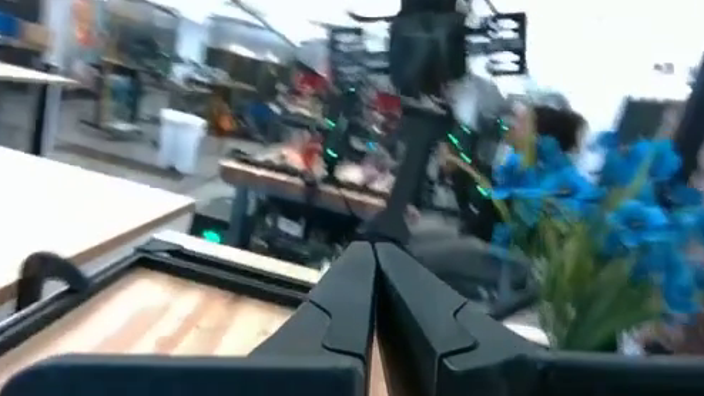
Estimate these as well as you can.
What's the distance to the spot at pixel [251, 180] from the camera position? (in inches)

Approx. 67.5 inches.

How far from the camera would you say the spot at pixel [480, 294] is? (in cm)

Approx. 217.3 centimetres.

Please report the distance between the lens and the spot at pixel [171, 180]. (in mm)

Approx. 4314 millimetres.

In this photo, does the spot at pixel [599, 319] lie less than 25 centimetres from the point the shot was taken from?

No.

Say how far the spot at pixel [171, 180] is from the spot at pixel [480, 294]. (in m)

Approx. 3.210 metres.

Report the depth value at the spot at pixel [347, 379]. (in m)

Approx. 0.035 metres.

